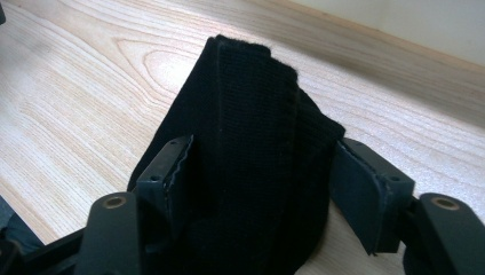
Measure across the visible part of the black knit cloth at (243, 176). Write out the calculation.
Real size: about 8.3 cm
Endpoints: (159, 129), (325, 223)
Size in pixels = sqrt((325 - 159)^2 + (223 - 129)^2) = 191 px
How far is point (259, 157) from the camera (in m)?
0.082
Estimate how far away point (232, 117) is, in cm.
8.4
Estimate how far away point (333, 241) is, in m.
0.103
